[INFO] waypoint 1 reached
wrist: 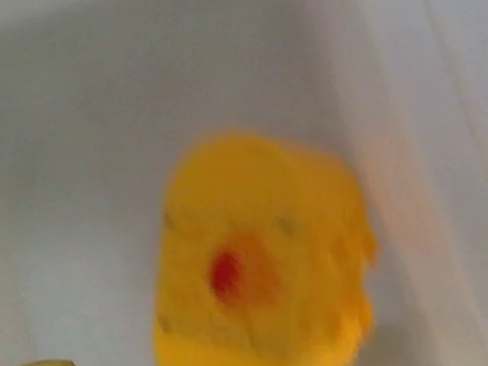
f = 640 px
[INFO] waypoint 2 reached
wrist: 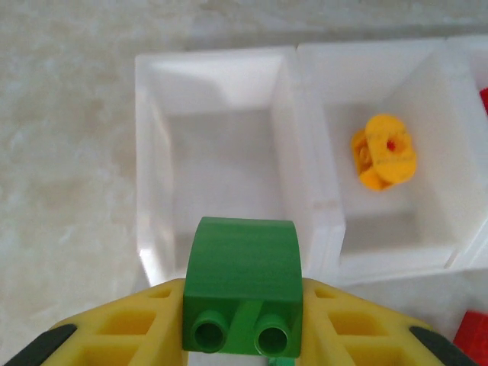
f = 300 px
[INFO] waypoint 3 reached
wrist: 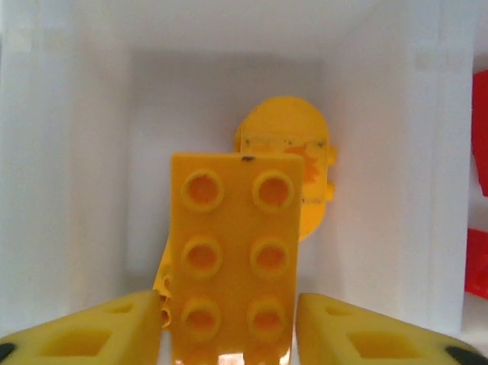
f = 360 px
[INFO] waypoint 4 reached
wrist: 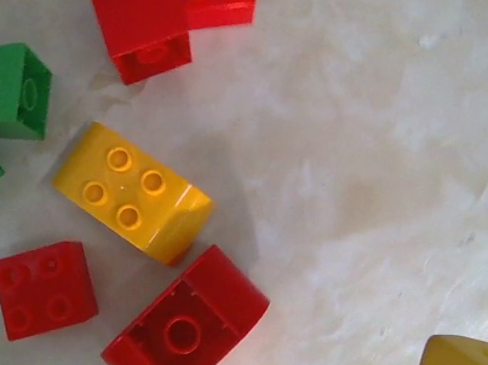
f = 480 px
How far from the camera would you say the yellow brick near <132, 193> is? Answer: The depth is 17.8 centimeters.
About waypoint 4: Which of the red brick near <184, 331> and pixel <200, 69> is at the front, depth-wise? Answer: The nearer one is the red brick near <184, 331>.
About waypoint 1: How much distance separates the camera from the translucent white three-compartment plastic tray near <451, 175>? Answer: The camera is 10.1 centimeters from the translucent white three-compartment plastic tray near <451, 175>.
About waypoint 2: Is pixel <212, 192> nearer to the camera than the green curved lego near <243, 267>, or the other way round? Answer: The green curved lego near <243, 267> is nearer the lens.
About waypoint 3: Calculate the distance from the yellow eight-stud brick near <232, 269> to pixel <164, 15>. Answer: roughly 10.2 centimeters
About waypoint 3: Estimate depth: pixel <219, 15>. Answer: It's about 13.5 centimeters away.
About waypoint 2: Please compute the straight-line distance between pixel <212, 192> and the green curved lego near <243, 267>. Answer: Around 19.1 centimeters.
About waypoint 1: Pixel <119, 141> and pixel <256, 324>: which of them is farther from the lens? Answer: It's pixel <119, 141>.
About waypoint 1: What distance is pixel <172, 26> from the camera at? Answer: Its depth is about 18.8 centimeters.
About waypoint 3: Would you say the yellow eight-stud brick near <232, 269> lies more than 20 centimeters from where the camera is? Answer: no
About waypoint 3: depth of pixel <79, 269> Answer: Pixel <79, 269> sits about 10.7 centimeters away.
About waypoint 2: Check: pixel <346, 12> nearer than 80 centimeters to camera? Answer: yes
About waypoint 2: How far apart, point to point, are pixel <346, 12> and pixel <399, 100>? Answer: ~13.4 centimeters
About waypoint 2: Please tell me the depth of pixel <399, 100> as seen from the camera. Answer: I'd estimate 27.8 centimeters.
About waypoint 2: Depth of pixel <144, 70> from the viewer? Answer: 21.5 centimeters from the camera.
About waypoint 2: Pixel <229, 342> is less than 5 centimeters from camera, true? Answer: no
